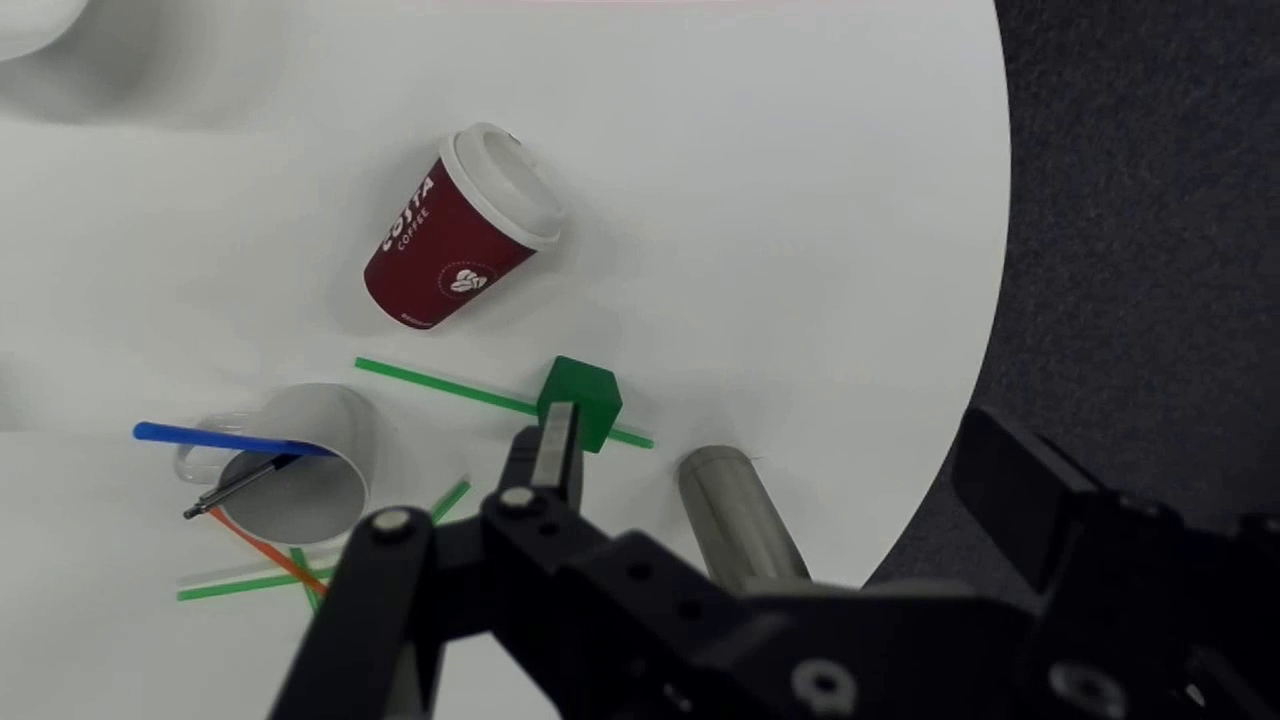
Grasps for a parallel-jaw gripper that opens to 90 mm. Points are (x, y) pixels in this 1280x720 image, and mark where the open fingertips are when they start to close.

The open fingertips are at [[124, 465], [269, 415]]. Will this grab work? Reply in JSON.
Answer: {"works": false, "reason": "slips"}

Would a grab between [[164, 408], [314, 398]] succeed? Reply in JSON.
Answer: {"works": false, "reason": "off_balance"}

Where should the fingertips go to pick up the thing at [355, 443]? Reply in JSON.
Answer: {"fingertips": [[280, 471], [391, 421]]}

